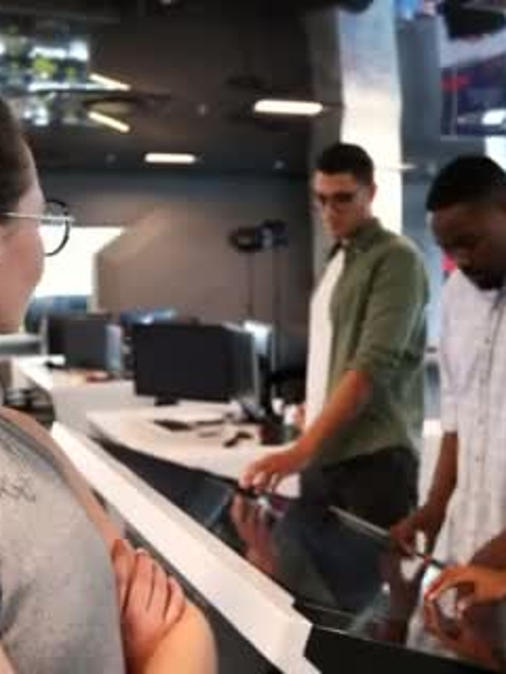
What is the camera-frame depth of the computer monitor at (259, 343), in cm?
439.3
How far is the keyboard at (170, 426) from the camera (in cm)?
409.8
